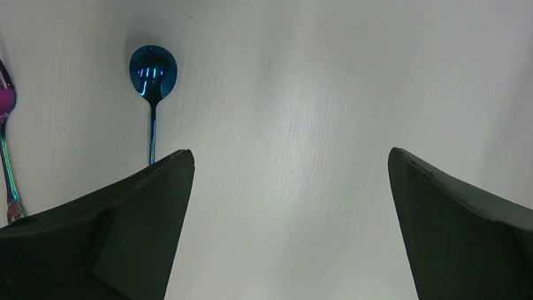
side shift to align with the spoon located at (152,63):
11.5 cm to the left.
tool tip to the spoon located at (152,63) along axis:
13.3 cm.
